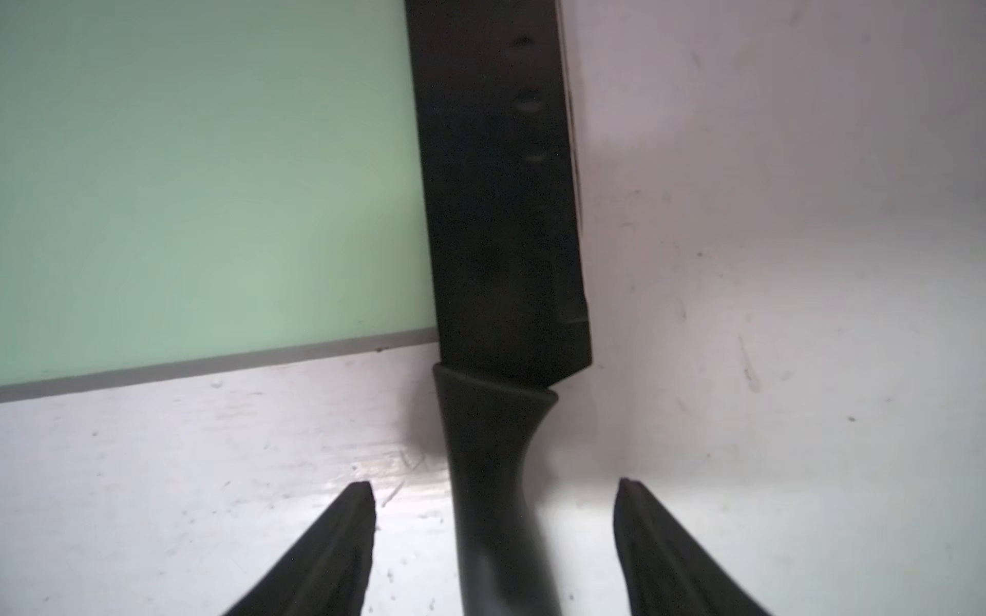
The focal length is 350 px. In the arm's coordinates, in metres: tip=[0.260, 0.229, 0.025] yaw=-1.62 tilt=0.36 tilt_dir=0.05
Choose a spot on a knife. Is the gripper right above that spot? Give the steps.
Knife: pixel (488, 67)
Where the gripper would land: (492, 499)
Offset right in the picture ≈ -0.002 m
Offset up in the picture ≈ 0.114 m
Picture right, in the arm's axes = (cos(yaw), sin(yaw)) = (cos(-1.62), sin(-1.62)) = (-0.049, -0.999)
Picture up, in the arm's axes = (-sin(yaw), cos(yaw)) = (0.999, -0.049)
Move = offset right × picture right + offset up × picture up = -0.002 × (-0.049, -0.999) + 0.114 × (0.999, -0.049) = (0.114, -0.004) m
Target = tip + move = (0.260, 0.229) + (0.114, -0.004) = (0.374, 0.225) m
Distance to move = √(0.114² + (-0.004)²) = 0.114 m
Lined up (within 0.02 m)? 0.114 ≥ 0.02, so no
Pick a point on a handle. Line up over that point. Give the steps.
Handle: pixel (494, 411)
Where the gripper would land: (492, 499)
Offset right in the picture ≈ 0.001 m
Offset up in the picture ≈ 0.024 m
Picture right, in the arm's axes = (cos(yaw), sin(yaw)) = (cos(-1.62), sin(-1.62)) = (-0.049, -0.999)
Picture up, in the arm's axes = (-sin(yaw), cos(yaw)) = (0.999, -0.049)
Move = offset right × picture right + offset up × picture up = 0.001 × (-0.049, -0.999) + 0.024 × (0.999, -0.049) = (0.024, -0.002) m
Target = tip + move = (0.260, 0.229) + (0.024, -0.002) = (0.284, 0.227) m
Distance to move = √(0.024² + (-0.002)²) = 0.024 m
Lined up to begin with (within 0.02 m)? 0.024 ≥ 0.02, so no
